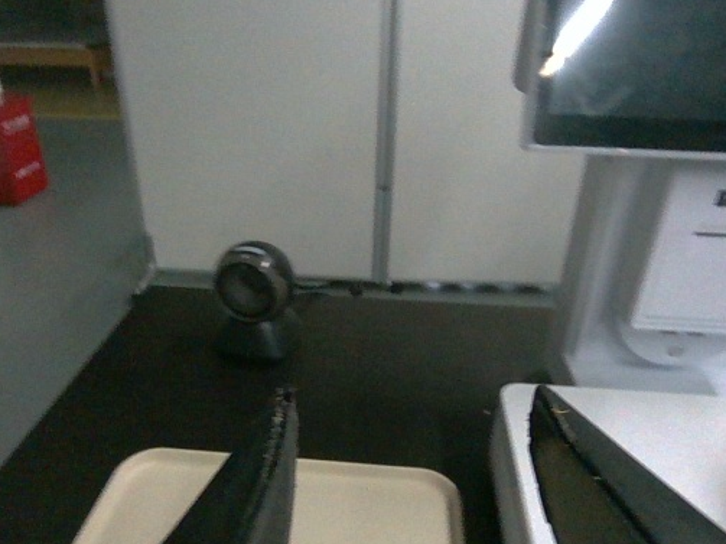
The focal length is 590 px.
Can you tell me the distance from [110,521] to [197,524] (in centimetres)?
47.7

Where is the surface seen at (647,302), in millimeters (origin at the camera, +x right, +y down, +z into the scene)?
(244, 26, 499)

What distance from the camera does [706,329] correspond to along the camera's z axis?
50.8cm

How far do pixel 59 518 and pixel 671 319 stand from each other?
550mm

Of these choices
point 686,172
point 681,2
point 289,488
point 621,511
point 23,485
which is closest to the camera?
point 621,511

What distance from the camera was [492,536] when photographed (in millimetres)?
467

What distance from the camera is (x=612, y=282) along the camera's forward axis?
21.01 inches

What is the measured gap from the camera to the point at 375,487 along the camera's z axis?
0.51 metres

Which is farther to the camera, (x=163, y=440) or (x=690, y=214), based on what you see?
(x=163, y=440)

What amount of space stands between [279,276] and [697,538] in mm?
584

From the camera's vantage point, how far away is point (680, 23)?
403 millimetres

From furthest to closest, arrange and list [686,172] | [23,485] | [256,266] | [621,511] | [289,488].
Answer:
[256,266], [23,485], [686,172], [289,488], [621,511]

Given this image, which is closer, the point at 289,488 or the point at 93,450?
the point at 289,488

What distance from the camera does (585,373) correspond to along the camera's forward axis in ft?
1.88

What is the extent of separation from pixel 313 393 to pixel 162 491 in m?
0.18

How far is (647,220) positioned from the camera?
1.579 feet

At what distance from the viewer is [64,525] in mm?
470

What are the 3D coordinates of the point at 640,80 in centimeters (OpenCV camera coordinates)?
(19.5, -13.6, 41.3)

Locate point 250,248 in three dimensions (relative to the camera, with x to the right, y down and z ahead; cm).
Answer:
(-12.4, -2.5, 63.6)

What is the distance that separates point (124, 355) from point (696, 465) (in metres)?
0.58

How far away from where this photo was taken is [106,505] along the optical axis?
47.8 centimetres

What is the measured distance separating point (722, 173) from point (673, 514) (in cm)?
46.1

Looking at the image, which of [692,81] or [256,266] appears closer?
[692,81]
